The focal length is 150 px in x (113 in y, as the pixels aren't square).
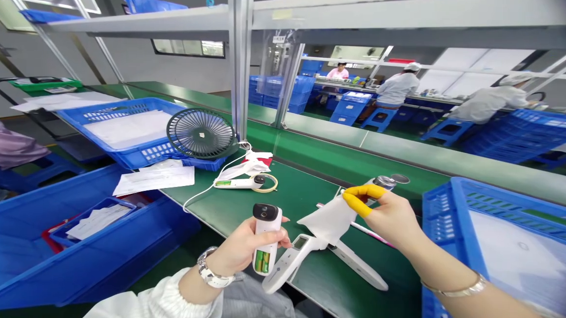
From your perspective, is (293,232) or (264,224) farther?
(293,232)

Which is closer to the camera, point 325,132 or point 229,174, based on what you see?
point 229,174

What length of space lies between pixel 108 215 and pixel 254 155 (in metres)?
0.84

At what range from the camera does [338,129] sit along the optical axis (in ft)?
3.40

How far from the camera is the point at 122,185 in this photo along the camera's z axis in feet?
1.23

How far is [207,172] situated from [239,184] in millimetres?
133

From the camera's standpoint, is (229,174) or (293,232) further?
(229,174)

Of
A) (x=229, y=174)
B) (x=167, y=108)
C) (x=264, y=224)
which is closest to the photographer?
(x=264, y=224)

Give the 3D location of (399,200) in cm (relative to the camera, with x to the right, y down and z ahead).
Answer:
(15.4, 7.5, 23.1)

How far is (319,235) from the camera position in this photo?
32.2cm

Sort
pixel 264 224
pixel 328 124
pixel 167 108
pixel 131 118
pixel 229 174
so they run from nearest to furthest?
pixel 264 224, pixel 229 174, pixel 131 118, pixel 167 108, pixel 328 124

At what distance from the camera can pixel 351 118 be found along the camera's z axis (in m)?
3.01

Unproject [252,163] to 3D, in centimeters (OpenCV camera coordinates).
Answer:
(-10.2, 2.1, 49.2)

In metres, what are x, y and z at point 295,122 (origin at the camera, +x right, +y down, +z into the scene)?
(0.074, -0.316, 1.043)

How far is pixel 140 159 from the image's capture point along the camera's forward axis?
1.366 ft

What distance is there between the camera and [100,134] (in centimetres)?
51.7

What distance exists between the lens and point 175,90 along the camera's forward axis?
3199 mm

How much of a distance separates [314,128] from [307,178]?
0.58 m

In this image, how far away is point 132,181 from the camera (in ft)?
1.26

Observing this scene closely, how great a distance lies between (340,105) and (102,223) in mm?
3387

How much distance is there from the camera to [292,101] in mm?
2714

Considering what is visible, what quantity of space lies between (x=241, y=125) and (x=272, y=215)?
0.48 m

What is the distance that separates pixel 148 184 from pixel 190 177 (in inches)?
4.72
